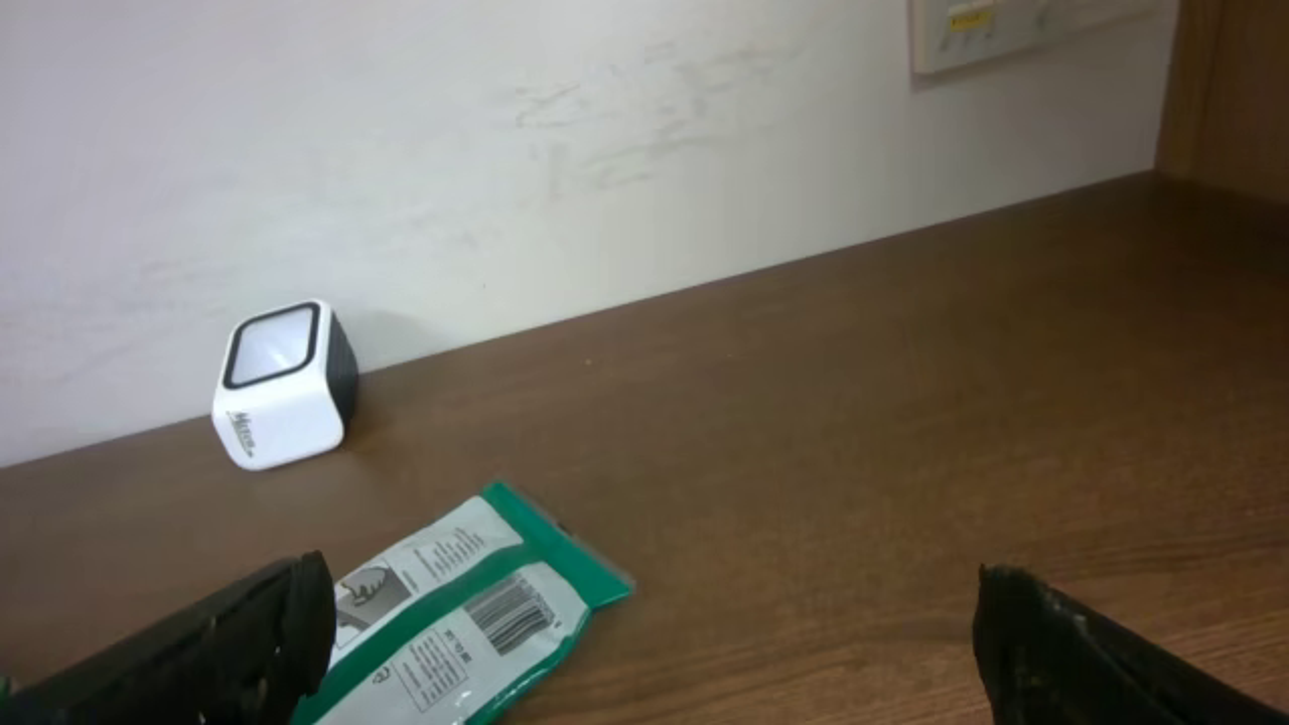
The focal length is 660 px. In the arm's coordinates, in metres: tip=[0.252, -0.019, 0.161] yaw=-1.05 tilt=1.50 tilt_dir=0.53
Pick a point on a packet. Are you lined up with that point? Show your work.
Packet: at (464, 611)
Spot straight below the gripper: below the image
Offset right in the image ≈ -0.124 m
Offset up in the image ≈ 0.148 m
Image right, in the arm's axes = (cos(yaw), sin(yaw)) = (cos(-1.05), sin(-1.05)) = (0.498, -0.867)
Image up, in the arm's axes = (-sin(yaw), cos(yaw)) = (0.867, 0.498)
Move = offset right · image right + offset up · image up = -0.124 · (0.498, -0.867) + 0.148 · (0.867, 0.498) = (0.067, 0.181) m
Goal = tip + move = (0.252, -0.019) + (0.067, 0.181) = (0.319, 0.162) m
Distance to move = √(0.067² + 0.181²) = 0.193 m
Lined up (within 0.02 m)? 0.193 ≥ 0.02, so no
